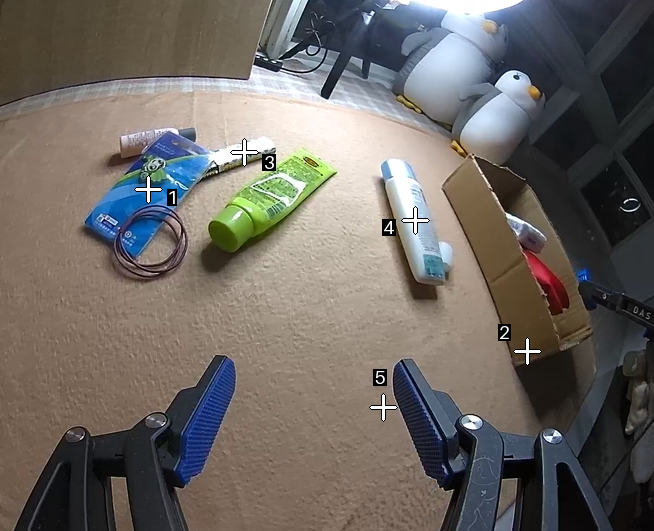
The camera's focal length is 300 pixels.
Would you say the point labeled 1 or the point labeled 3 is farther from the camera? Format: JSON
{"value": "point labeled 3"}
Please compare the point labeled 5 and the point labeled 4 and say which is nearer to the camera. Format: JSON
{"value": "point labeled 5"}
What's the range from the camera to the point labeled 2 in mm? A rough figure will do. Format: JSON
{"value_mm": 258}
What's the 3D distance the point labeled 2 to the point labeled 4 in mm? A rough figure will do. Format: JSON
{"value_mm": 187}
